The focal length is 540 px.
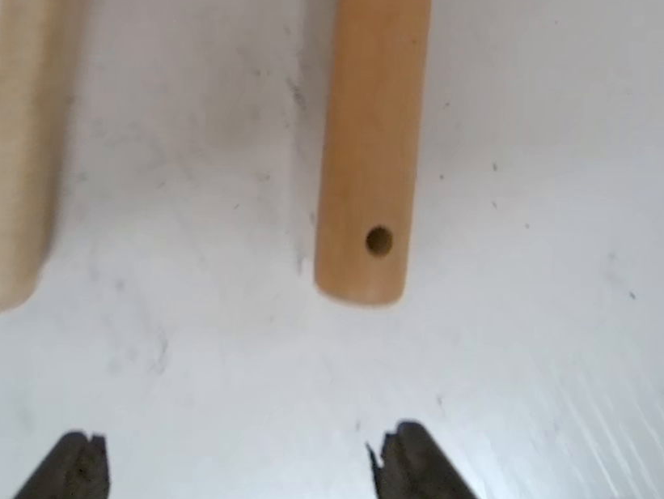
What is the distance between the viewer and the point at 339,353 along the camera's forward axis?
0.520ft

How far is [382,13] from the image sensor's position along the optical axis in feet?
0.421

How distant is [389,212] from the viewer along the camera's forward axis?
0.137 metres

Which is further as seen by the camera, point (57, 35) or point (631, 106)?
point (631, 106)

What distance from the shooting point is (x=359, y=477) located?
0.535 feet

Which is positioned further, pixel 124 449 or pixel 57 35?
pixel 124 449

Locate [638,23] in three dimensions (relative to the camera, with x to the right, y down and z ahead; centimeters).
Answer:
(8.1, -5.8, 15.7)

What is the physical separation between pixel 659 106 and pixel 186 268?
134 millimetres

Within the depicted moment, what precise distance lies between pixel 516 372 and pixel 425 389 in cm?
2.4

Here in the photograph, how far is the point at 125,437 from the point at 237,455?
3.2cm

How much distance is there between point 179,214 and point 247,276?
2.5 centimetres

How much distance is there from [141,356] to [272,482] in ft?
0.157

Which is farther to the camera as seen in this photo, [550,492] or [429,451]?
[550,492]

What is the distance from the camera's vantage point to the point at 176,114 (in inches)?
5.70

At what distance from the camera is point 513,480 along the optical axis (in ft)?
0.551

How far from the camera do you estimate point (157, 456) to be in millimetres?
156

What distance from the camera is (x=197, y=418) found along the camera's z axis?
0.156 metres

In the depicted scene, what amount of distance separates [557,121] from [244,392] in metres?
0.109

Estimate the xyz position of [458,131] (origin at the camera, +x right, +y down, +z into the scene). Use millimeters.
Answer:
(33, -31, 155)

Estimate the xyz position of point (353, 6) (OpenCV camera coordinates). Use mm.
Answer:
(5, -55, 128)

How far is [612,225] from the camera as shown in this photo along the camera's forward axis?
0.534 feet

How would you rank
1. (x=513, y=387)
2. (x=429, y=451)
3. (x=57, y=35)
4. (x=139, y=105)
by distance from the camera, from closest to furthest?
(x=429, y=451) < (x=57, y=35) < (x=139, y=105) < (x=513, y=387)

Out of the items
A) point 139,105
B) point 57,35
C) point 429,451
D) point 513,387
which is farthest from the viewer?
point 513,387
